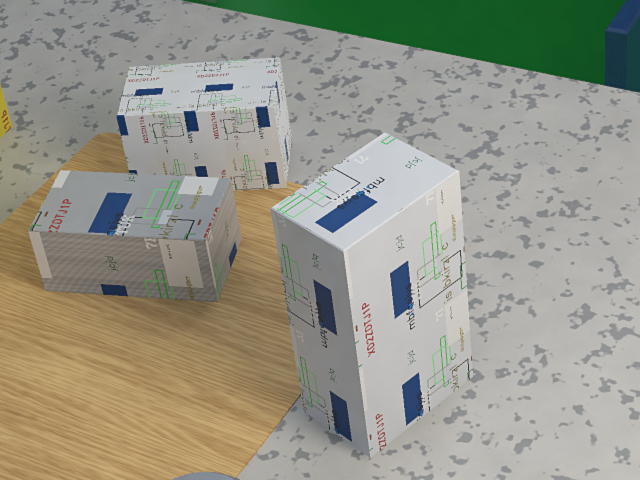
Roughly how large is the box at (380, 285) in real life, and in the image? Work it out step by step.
Physical span ≈ 18.1 cm
Edge pixels: (358, 150), (404, 430)
Span in the image = sqrt((404 - 358)^2 + (430 - 150)^2) = 284 px
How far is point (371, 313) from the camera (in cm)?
93.5
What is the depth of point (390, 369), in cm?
97.3
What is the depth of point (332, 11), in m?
2.999
